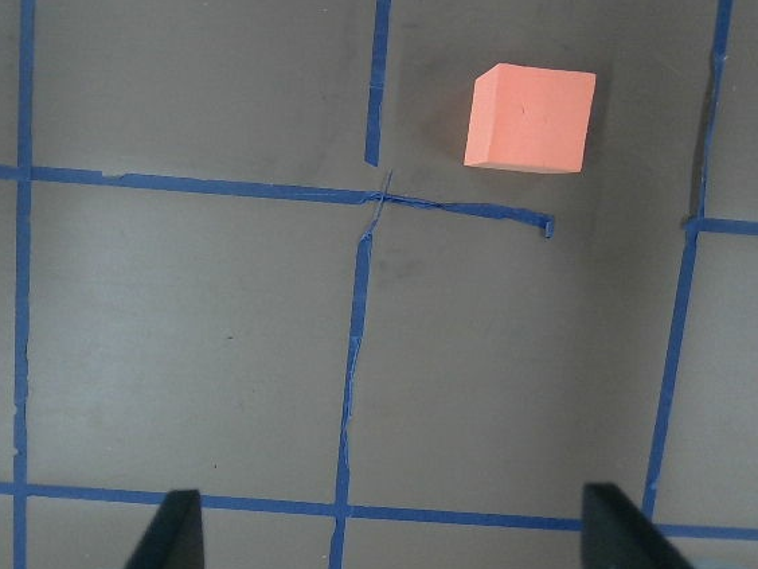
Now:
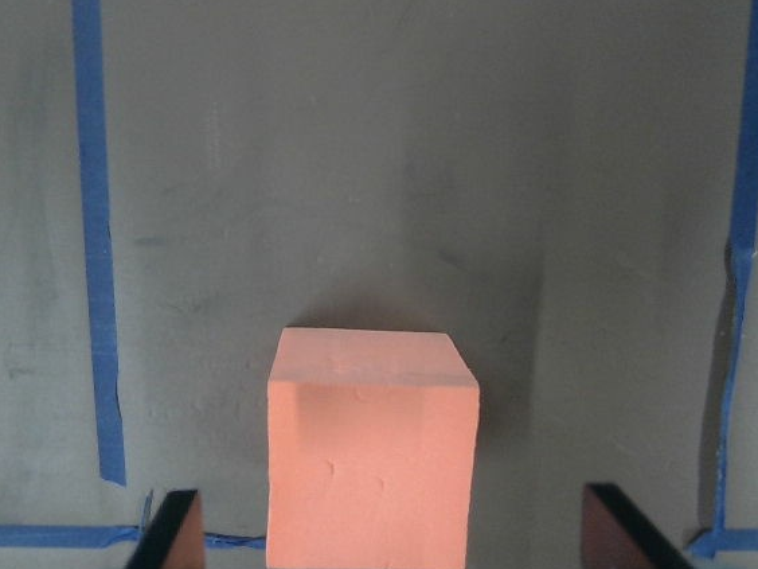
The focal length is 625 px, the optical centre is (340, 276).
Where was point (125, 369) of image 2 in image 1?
[386, 97]
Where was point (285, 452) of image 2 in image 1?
[502, 99]
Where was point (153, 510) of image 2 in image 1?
[391, 182]
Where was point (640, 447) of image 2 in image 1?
[660, 164]
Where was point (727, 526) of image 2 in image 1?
[705, 216]
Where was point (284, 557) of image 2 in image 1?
[495, 155]
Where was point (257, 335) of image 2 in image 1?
[460, 83]
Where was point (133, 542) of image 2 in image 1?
[378, 201]
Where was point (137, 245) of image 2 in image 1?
[403, 28]
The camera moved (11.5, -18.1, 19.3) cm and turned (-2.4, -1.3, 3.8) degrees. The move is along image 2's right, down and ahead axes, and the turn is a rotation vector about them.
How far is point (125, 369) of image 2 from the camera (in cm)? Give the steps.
Match in image 1: (386, 97)
Lens distortion: small
Corrected for the turn = (386, 97) rotated by (2.4, 1.3, -3.8) degrees = (388, 65)
Shift in y = 65 - 369 = -304 px
Pixels from centre = 65 - 276 = -211 px
Depth = (focal length * move down - pixels from centre * move ahead) / shift = (625 * (-18.1) - (-211) * 19.3) / (-304) = (-11312.5 - (-4072.3)) / (-304) = -7240.2 / (-304) = 23.8 cm
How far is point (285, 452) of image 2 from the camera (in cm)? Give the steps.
Match in image 1: (502, 99)
Lens distortion: small
Corrected for the turn = (502, 99) rotated by (2.4, 1.3, -3.8) degrees = (506, 58)
Shift in y = 58 - 452 = -394 px
Pixels from centre = 58 - 276 = -218 px
Depth = (focal length * move down - pixels from centre * move ahead) / shift = (625 * (-18.1) - (-218) * 19.3) / (-394) = (-11312.5 - (-4207.4)) / (-394) = -7105.1 / (-394) = 18.0 cm
